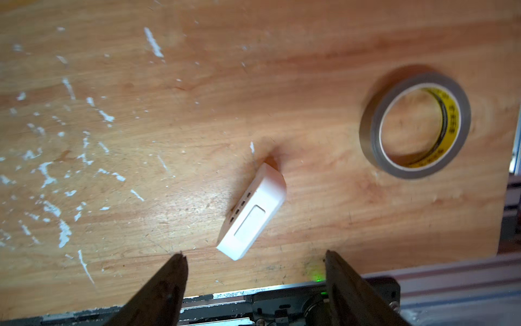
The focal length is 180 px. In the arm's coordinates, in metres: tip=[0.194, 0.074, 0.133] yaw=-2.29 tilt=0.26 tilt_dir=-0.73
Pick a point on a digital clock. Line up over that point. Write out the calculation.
Digital clock: pixel (254, 208)
Going straight down, the gripper lands at: (255, 202)
Offset right in the image ≈ 0.000 m
Offset up in the image ≈ -0.006 m
Image right, in the arm's axes = (cos(yaw), sin(yaw)) = (cos(-2.29), sin(-2.29)) = (-0.659, -0.752)
Image up, in the arm's axes = (-sin(yaw), cos(yaw)) = (0.752, -0.659)
Move = offset right × image right + offset up × image up = 0.000 × (-0.659, -0.752) + (-0.006) × (0.752, -0.659) = (-0.005, 0.004) m
New position = tip + move = (0.194, 0.074) + (-0.005, 0.004) = (0.189, 0.078) m
Length of the move = √((-0.005)² + 0.004²) = 0.006 m
Lined up before moving (within 0.02 m)? 0.006 < 0.02, so yes
